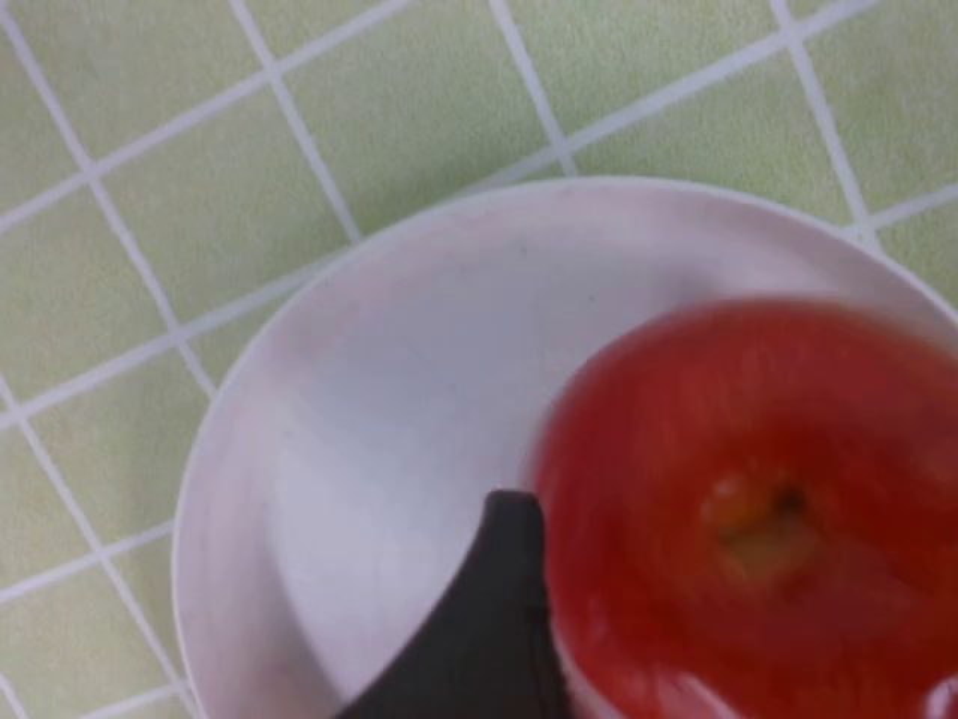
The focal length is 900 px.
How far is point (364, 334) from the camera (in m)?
0.20
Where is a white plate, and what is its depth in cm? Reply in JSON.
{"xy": [386, 400], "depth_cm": 20.6}
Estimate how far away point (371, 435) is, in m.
0.21
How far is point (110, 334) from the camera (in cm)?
21.6
